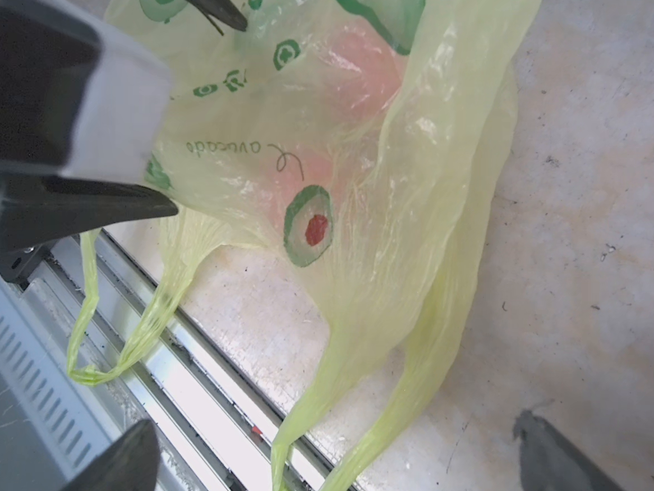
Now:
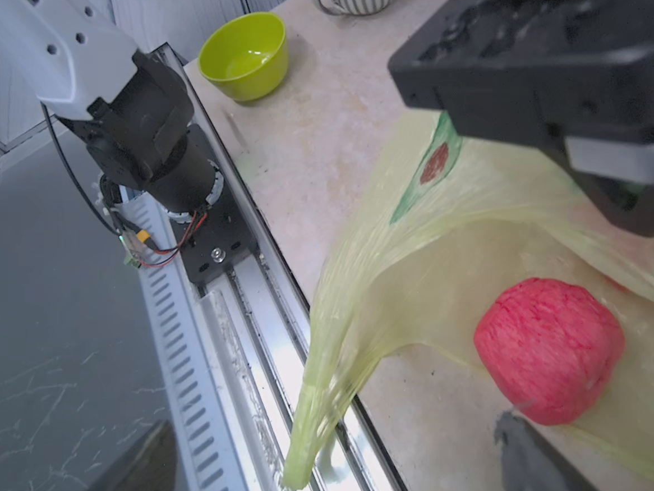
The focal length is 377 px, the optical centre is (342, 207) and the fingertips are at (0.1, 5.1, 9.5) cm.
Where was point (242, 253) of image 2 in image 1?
[55, 235]
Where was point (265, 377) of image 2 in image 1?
[104, 336]
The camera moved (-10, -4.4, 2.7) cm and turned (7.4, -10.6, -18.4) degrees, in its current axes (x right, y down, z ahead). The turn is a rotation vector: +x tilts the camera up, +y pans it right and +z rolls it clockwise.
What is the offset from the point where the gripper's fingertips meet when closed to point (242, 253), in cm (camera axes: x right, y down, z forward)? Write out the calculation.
Match in image 1: (55, 235)
Lens distortion: small
With the camera's turn undone = (55, 235) rotated by (-7.4, 10.6, 18.4) degrees = (149, 206)
Shift in x = 149 - 242 = -93 px
Pixels from centre = 149 - 342 = -193 px
Depth = (focal length × move right - pixels from centre × move ahead) / shift = (377 × (-10) - (-193) × 2.7) / (-93) = (-3770 - (-521.1)) / (-93) = -3248.9 / (-93) = 34.9 cm
Right of the camera ≈ -9.2 cm
Down from the camera ≈ 4.0 cm
Offset = (right, down, depth) - fingertips = (-9.2, 4.0, 34.9) - (0.1, 5.1, 9.5) = (-9.3, -1.1, 25.4) cm
Is that point where the fingertips would close? no
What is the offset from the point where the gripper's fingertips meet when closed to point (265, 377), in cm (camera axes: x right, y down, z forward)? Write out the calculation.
Match in image 1: (104, 336)
Lens distortion: small
With the camera's turn undone = (104, 336) rotated by (-7.4, 10.6, 18.4) degrees = (152, 308)
Shift in x = 152 - 265 = -113 px
Pixels from centre = 152 - 342 = -190 px
Depth = (focal length × move right - pixels from centre × move ahead) / shift = (377 × (-10) - (-190) × 2.7) / (-113) = (-3770 - (-513)) / (-113) = -3257 / (-113) = 28.8 cm
Right of the camera ≈ -5.9 cm
Down from the camera ≈ 12.1 cm
Offset = (right, down, depth) - fingertips = (-5.9, 12.1, 28.8) - (0.1, 5.1, 9.5) = (-6.0, 7.0, 19.3) cm
Is that point where the fingertips would close? no
